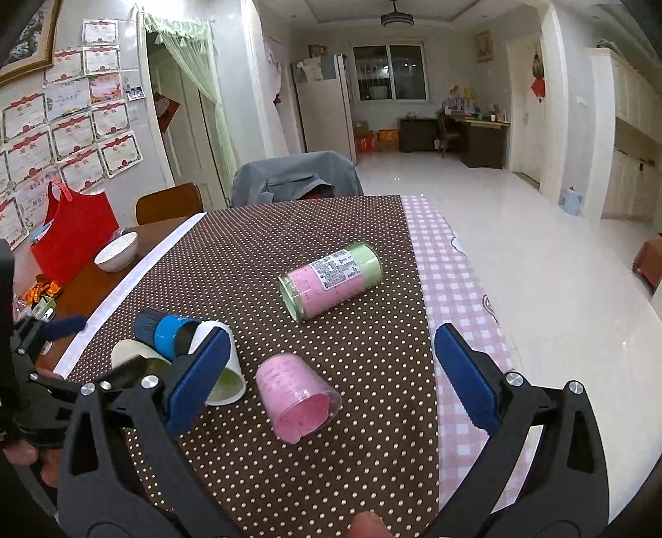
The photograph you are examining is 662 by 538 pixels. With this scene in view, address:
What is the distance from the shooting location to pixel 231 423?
21.7cm

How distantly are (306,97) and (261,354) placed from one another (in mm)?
3758

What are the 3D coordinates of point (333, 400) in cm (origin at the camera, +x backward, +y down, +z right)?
(-20.7, 13.2, 0.2)

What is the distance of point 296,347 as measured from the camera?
0.301m

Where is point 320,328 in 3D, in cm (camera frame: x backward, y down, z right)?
(-32.4, 9.4, -1.4)

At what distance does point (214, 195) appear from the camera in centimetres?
229.3

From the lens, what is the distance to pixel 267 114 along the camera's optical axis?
2.061 m

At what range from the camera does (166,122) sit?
177.6 cm

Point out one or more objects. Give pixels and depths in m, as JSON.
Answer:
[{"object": "pink cup", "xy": [295, 399], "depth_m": 0.182}, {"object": "checked cloth", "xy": [451, 264], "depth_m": 0.395}]

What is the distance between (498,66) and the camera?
2.417 meters

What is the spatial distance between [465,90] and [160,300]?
5.390 meters

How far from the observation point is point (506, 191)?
7.912 ft

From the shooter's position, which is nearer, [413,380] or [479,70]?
[413,380]

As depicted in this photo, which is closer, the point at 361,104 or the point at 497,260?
the point at 497,260

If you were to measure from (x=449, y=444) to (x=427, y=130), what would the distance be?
4771 millimetres

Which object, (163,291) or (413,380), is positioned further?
(163,291)

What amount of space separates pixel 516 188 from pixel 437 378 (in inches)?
127.55

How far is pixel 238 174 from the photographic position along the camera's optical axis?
94.4 centimetres
